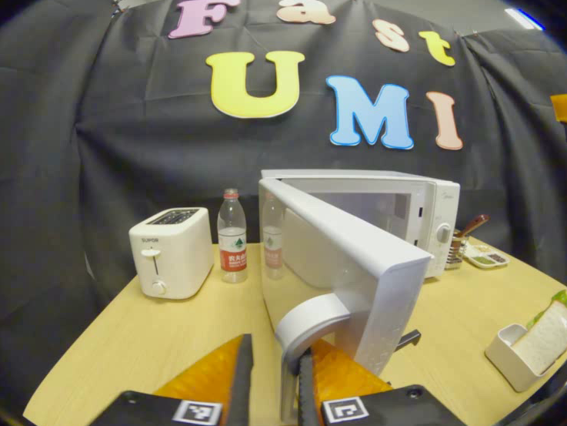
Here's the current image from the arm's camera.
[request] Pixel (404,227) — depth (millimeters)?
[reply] about 523mm
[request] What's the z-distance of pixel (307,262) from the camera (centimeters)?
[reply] about 18.5cm
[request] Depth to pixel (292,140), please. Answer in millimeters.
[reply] about 811mm
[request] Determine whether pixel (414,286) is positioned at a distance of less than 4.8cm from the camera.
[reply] no
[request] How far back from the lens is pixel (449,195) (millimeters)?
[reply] about 469mm
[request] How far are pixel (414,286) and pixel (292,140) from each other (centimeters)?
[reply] about 77.6cm
